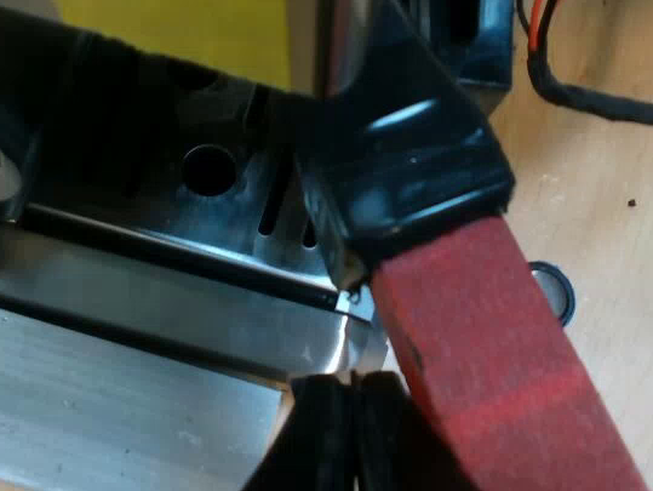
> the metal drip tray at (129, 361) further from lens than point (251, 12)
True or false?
true
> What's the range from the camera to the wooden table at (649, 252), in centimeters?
31.5 cm
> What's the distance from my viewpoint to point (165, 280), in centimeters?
24.4 cm
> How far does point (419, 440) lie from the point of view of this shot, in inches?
3.5 in
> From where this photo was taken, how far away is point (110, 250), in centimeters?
24.6 cm
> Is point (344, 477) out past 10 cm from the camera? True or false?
false
